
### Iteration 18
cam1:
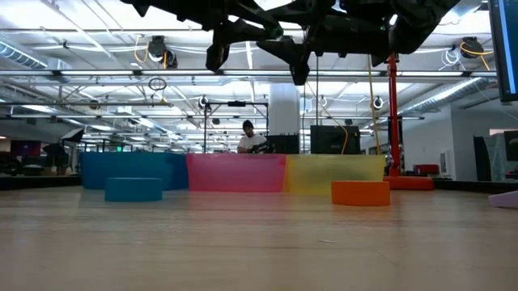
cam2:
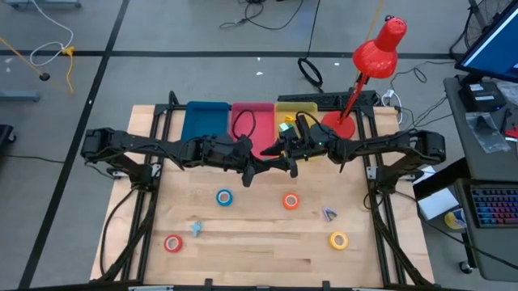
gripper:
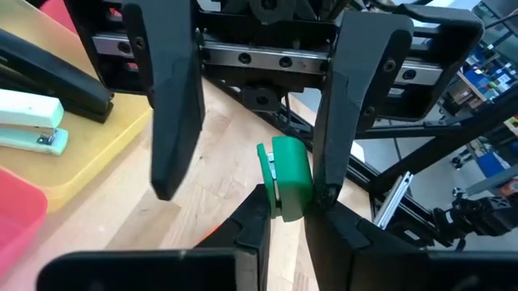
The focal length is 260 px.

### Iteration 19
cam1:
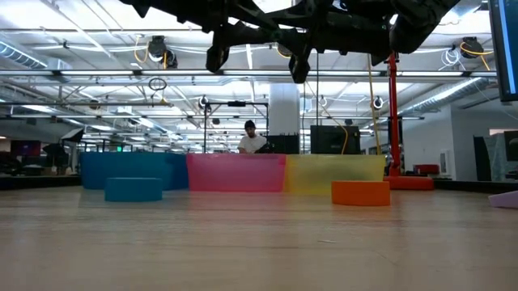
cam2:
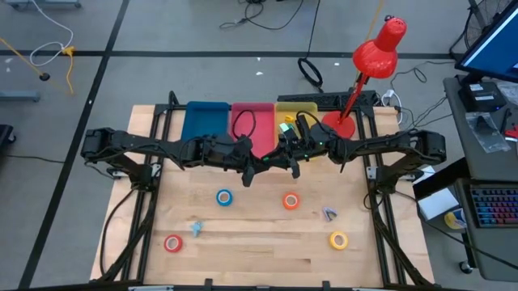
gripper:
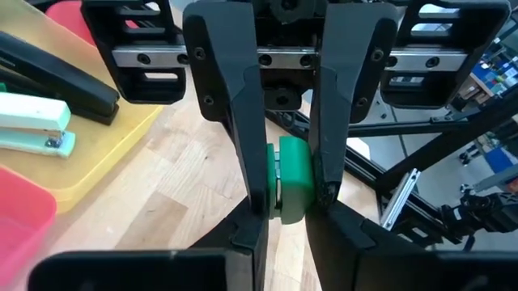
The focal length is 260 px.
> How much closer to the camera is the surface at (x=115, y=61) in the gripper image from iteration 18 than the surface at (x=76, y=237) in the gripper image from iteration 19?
11.6 centimeters
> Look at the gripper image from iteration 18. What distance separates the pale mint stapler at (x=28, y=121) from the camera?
roughly 25.3 centimeters
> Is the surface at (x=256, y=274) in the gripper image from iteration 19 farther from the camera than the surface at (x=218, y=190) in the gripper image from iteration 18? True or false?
false
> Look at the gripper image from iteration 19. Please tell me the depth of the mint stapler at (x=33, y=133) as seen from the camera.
roughly 28.0 centimeters
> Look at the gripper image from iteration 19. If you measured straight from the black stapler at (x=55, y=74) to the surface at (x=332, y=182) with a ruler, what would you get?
roughly 34.8 centimeters
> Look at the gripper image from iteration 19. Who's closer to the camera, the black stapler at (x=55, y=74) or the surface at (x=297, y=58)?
the surface at (x=297, y=58)
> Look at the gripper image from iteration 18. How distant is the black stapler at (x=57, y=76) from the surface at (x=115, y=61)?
roughly 22.1 centimeters
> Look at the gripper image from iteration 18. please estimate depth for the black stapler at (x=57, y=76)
roughly 29.9 centimeters
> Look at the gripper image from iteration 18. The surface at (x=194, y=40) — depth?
roughly 10.7 centimeters
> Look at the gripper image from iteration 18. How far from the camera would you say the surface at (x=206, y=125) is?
roughly 46.3 centimeters
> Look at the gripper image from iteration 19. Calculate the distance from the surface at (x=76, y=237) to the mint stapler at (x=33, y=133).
roughly 12.4 centimeters
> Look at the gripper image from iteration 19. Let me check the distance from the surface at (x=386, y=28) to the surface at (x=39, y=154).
roughly 35.1 centimeters
